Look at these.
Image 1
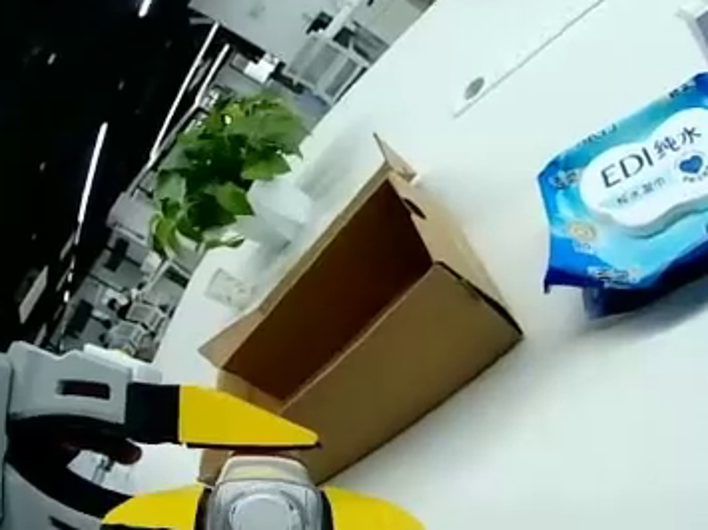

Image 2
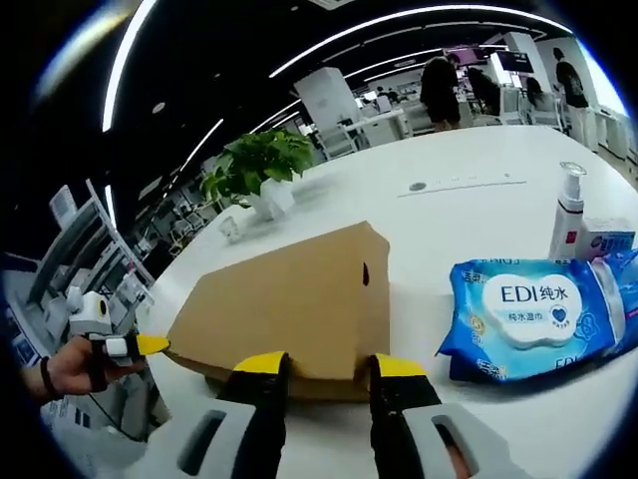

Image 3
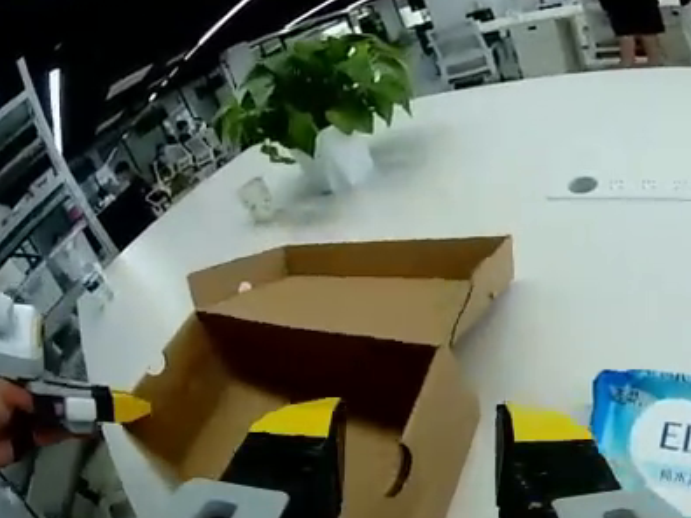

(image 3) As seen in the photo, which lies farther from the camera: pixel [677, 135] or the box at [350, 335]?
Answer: pixel [677, 135]
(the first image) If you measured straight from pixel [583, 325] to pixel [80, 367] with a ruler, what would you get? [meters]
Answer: 0.264 m
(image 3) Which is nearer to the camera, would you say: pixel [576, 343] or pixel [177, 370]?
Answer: pixel [576, 343]
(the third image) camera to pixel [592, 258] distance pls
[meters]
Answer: 0.293 m
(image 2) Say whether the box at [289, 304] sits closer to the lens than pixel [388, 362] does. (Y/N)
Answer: N
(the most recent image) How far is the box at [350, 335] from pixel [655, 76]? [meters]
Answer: 0.872 m
